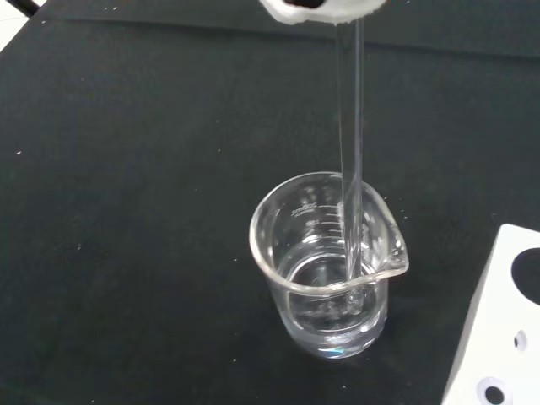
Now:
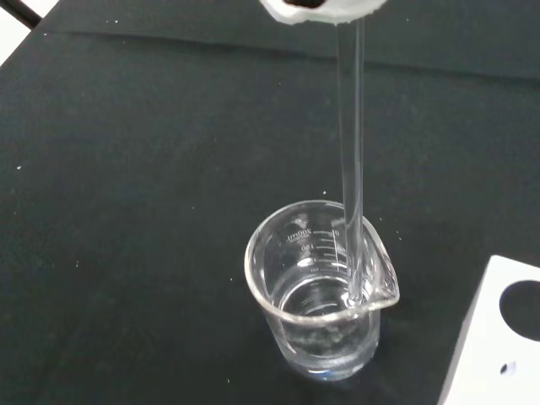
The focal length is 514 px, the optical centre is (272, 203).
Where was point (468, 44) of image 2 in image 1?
[471, 24]
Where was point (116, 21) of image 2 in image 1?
[114, 8]
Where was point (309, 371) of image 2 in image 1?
[316, 349]
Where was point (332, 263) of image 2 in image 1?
[338, 240]
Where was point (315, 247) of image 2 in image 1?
[320, 223]
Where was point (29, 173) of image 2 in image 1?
[28, 158]
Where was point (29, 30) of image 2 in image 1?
[27, 18]
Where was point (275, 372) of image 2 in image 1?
[281, 351]
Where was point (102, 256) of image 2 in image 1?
[103, 239]
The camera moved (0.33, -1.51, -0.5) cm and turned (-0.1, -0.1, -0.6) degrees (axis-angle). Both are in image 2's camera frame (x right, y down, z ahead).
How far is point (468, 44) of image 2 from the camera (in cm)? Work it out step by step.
In image 1: (471, 24)
Lens distortion: small
With the camera's turn undone = (471, 24) rotated by (0.1, 0.1, 0.6) degrees = (474, 25)
Shift in y = 25 - 44 = -19 px
Pixels from centre = 25 - 203 = -178 px
Depth = (focal length * move down - pixels from centre * move ahead) / shift = (514 * (-1.51) - (-178) * (-0.5)) / (-19) = (-776.14 - 89) / (-19) = -865.14 / (-19) = 45.5 cm
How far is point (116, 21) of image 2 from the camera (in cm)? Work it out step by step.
In image 1: (114, 8)
Lens distortion: small
With the camera's turn undone = (114, 8) rotated by (0.1, 0.1, 0.6) degrees = (117, 5)
Shift in y = 5 - 21 = -16 px
Pixels from centre = 5 - 203 = -198 px
Depth = (focal length * move down - pixels from centre * move ahead) / shift = (514 * (-1.51) - (-198) * (-0.5)) / (-16) = (-776.14 - 99) / (-16) = -875.14 / (-16) = 54.7 cm
